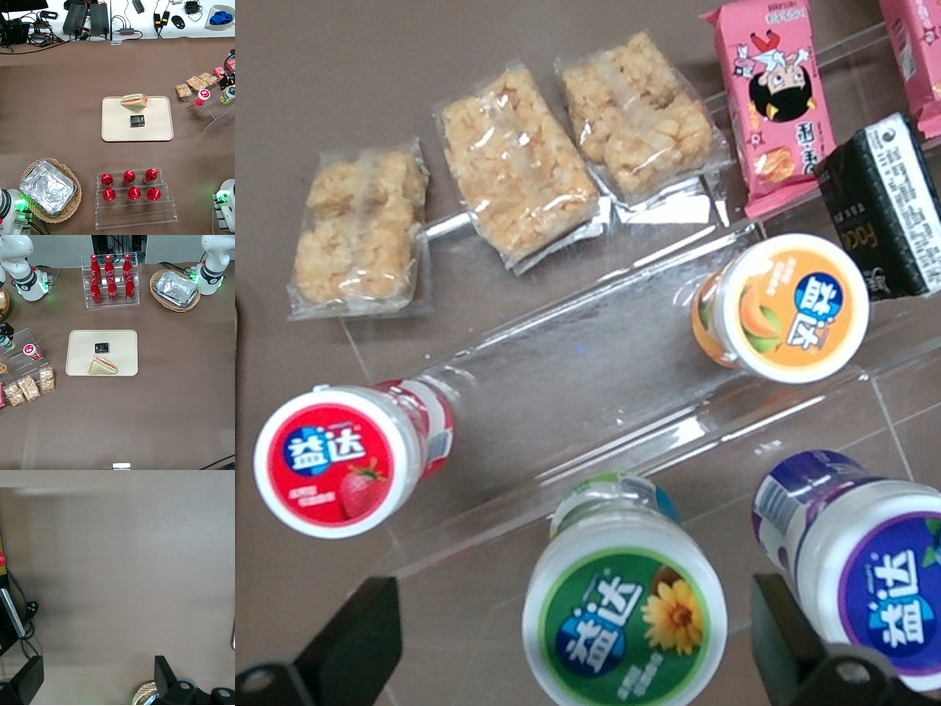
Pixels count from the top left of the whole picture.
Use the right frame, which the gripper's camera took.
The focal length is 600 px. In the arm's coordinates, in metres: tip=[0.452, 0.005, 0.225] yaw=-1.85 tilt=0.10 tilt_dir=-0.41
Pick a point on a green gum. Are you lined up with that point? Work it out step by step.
Green gum: at (627, 622)
Going straight down, the gripper lands at: (581, 576)
Gap right in the image ≈ 0.012 m
Gap up in the image ≈ -0.012 m
Image right, in the arm's axes = (cos(yaw), sin(yaw)) = (cos(-1.85), sin(-1.85)) = (-0.276, -0.961)
Image up, in the arm's axes = (-sin(yaw), cos(yaw)) = (0.961, -0.276)
Move = gap right × image right + gap up × image up = 0.012 × (-0.276, -0.961) + (-0.012) × (0.961, -0.276) = (-0.015, -0.008) m
Target = tip + move = (0.452, 0.005) + (-0.015, -0.008) = (0.437, -0.003) m
Length of the move = √((-0.015)² + (-0.008)²) = 0.017 m
Lined up (within 0.02 m)? 0.017 < 0.02, so yes
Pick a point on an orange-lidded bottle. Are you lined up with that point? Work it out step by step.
Orange-lidded bottle: at (784, 309)
Going straight down, the gripper lands at: (581, 576)
Gap right in the image ≈ 0.071 m
Gap up in the image ≈ 0.074 m
Image right, in the arm's axes = (cos(yaw), sin(yaw)) = (cos(-1.85), sin(-1.85)) = (-0.276, -0.961)
Image up, in the arm's axes = (-sin(yaw), cos(yaw)) = (0.961, -0.276)
Move = gap right × image right + gap up × image up = 0.071 × (-0.276, -0.961) + 0.074 × (0.961, -0.276) = (0.052, -0.089) m
Target = tip + move = (0.452, 0.005) + (0.052, -0.089) = (0.504, -0.084) m
Length of the move = √(0.052² + (-0.089)²) = 0.103 m
Lined up (within 0.02 m)? 0.103 ≥ 0.02, so no
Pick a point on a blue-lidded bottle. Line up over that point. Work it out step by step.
Blue-lidded bottle: at (901, 582)
Going straight down, the gripper lands at: (581, 576)
Gap right in the image ≈ 0.085 m
Gap up in the image ≈ -0.004 m
Image right, in the arm's axes = (cos(yaw), sin(yaw)) = (cos(-1.85), sin(-1.85)) = (-0.276, -0.961)
Image up, in the arm's axes = (-sin(yaw), cos(yaw)) = (0.961, -0.276)
Move = gap right × image right + gap up × image up = 0.085 × (-0.276, -0.961) + (-0.004) × (0.961, -0.276) = (-0.027, -0.081) m
Target = tip + move = (0.452, 0.005) + (-0.027, -0.081) = (0.425, -0.076) m
Length of the move = √((-0.027)² + (-0.081)²) = 0.085 m
Already lined up (within 0.02 m)? 0.085 ≥ 0.02, so no
